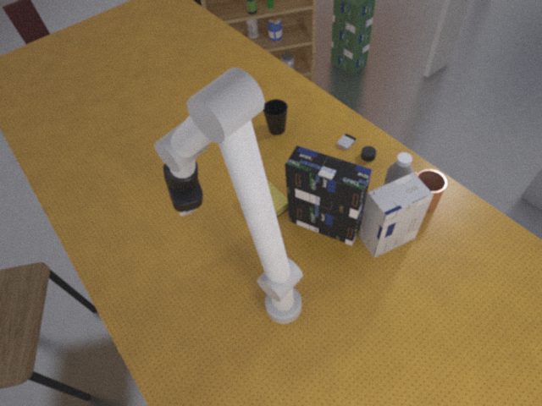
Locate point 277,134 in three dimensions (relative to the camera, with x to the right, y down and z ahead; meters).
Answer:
(0.018, -0.195, 1.126)

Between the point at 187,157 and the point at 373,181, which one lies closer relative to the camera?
the point at 187,157

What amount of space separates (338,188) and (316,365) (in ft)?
1.135

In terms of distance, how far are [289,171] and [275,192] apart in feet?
0.604

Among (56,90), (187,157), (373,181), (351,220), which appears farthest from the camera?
(56,90)

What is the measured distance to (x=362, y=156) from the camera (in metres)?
1.043

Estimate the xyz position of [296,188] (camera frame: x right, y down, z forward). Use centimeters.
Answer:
(5.4, -3.1, 82.9)

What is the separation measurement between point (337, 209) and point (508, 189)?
1.677m

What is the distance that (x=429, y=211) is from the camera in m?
0.935

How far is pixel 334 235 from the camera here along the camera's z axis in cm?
90.4

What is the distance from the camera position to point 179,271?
901mm

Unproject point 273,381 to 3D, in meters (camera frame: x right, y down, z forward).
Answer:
(0.004, 0.340, 0.750)

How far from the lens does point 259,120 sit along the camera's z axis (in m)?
1.170

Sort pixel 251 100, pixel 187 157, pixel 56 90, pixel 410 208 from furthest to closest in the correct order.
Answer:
1. pixel 56 90
2. pixel 410 208
3. pixel 187 157
4. pixel 251 100

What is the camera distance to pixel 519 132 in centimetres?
229.7

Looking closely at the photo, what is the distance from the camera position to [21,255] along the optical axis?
6.806 ft

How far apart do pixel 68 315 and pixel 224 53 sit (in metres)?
1.405

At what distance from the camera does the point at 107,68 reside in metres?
1.386

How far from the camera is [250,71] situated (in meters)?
1.311

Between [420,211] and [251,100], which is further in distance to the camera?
[420,211]

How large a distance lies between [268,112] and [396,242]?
50.8 cm

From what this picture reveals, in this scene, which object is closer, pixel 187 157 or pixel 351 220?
pixel 187 157

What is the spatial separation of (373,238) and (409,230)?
0.081 meters
